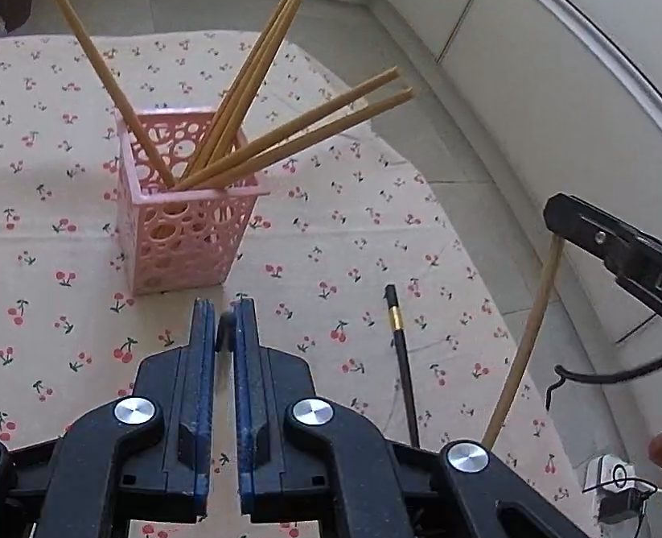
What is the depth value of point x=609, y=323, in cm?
Estimated at 76.5 cm.
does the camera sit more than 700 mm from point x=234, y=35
nope
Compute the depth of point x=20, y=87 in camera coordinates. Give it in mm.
Its depth is about 359 mm.
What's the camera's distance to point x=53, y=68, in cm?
Roughly 38.4 cm from the viewpoint.
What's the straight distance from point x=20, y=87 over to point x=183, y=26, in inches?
It comes to 27.4 in.
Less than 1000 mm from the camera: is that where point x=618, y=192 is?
yep
